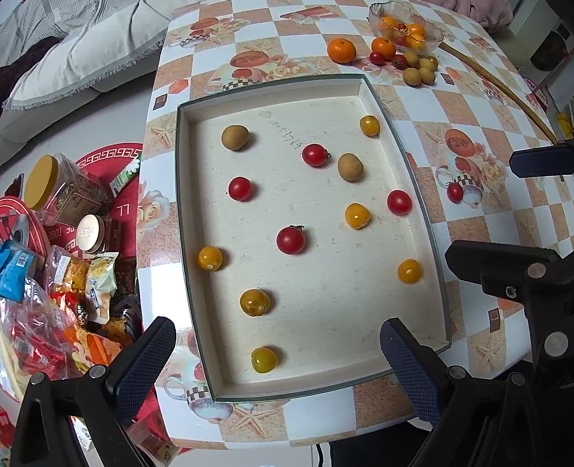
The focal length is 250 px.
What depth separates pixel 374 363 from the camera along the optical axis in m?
0.189

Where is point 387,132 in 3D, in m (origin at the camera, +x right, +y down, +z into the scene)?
(0.102, -0.103, 0.223)

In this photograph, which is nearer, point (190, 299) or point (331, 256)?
point (190, 299)

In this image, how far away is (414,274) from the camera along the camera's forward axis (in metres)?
0.195

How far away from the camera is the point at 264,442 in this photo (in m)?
0.176

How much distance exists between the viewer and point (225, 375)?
19.4 centimetres

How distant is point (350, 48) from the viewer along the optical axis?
0.251m

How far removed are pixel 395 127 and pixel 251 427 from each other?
0.354 metres

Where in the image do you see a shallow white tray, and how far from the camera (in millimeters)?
(418, 198), 197 millimeters

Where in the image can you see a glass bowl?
(433, 33)

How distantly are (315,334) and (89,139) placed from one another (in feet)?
4.626

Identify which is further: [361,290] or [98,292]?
[98,292]

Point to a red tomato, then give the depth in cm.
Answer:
(291, 240), 20.0 cm

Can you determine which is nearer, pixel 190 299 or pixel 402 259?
pixel 190 299

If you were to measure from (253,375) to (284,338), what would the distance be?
0.153 ft

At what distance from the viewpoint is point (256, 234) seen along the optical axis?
222mm

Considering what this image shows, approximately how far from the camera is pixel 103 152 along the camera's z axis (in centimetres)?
48.2

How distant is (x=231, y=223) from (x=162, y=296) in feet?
0.331

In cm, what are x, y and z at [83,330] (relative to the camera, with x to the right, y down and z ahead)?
(-30.9, 14.3, 25.9)

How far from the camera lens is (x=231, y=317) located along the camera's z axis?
0.207 metres
